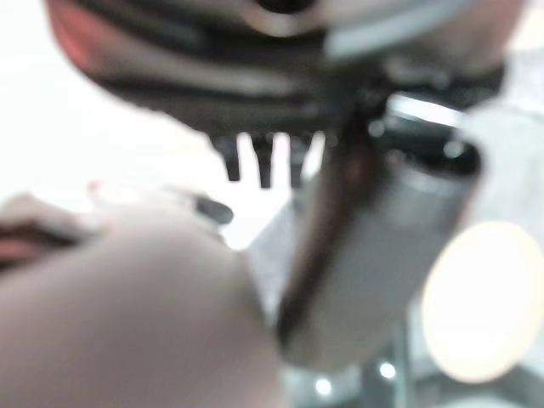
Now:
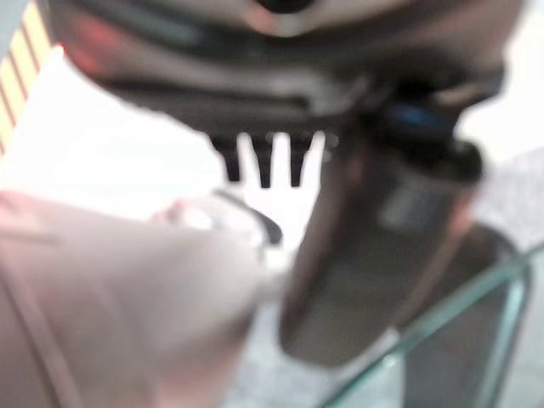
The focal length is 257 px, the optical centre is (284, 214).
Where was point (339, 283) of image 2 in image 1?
on the gripper
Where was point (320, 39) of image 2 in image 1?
on the gripper
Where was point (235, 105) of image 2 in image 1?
on the gripper
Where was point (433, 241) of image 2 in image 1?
on the gripper
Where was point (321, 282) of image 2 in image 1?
on the gripper
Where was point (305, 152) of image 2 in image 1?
on the gripper
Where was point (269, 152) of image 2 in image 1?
on the gripper
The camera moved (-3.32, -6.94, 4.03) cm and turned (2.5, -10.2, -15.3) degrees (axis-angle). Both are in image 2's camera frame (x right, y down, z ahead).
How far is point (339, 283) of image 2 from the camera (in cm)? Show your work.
Match in image 1: it moves with the camera, so can't triangulate
Depth by eye ≈ 7.2 cm
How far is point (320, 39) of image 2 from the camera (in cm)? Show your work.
Match in image 1: it moves with the camera, so can't triangulate
Depth by eye ≈ 4.1 cm
